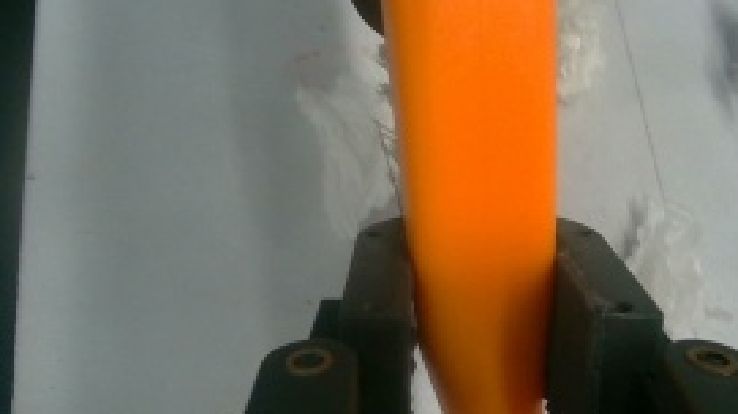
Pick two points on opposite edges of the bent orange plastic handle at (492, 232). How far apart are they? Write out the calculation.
Real span ~ 2.2 cm
Endpoints: (411, 235), (555, 231)
Span in the image = sqrt((555 - 411)**2 + (235 - 231)**2) = 144 px
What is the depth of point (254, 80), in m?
0.193
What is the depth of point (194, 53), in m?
0.194
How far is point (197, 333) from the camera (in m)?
0.170
